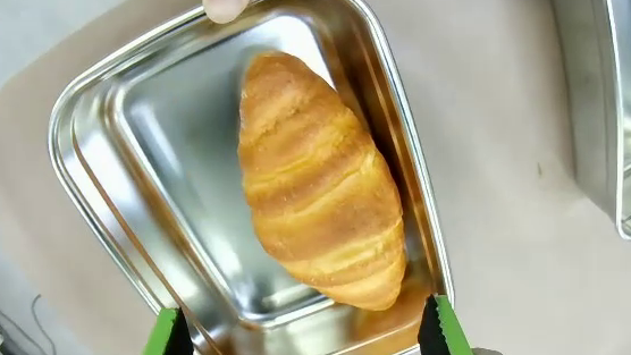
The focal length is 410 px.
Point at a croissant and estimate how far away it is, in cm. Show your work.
Position in the image: (317, 195)
Edges: (248, 203), (386, 164)
Apparent size = sqrt((386 - 248)**2 + (203 - 164)**2) = 143 px
Actual size ~ 6.1 cm
Distance = focal length * actual size / apparent size = 410 * 6.1 / 143 = 17.5 cm
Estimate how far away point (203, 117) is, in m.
0.189
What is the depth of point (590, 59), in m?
0.151
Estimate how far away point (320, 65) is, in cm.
18.0
